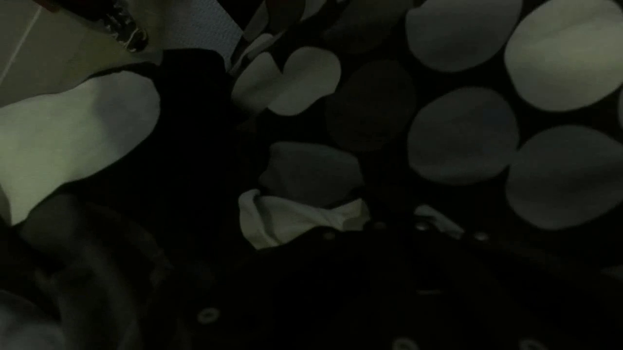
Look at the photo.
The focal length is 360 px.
Question: Is it the case that pixel (337, 166) lies farther from the camera than pixel (356, 219)? (yes/no)
Answer: yes

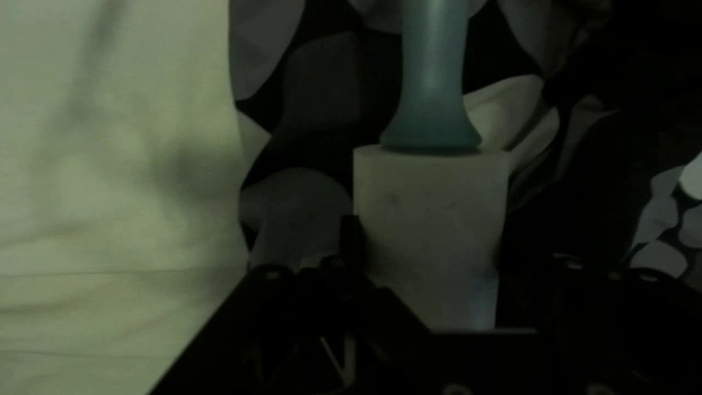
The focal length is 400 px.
Question: Is it the case that pixel (127, 213) lies farther from the camera than pixel (496, 195)? (yes/no)
Answer: yes

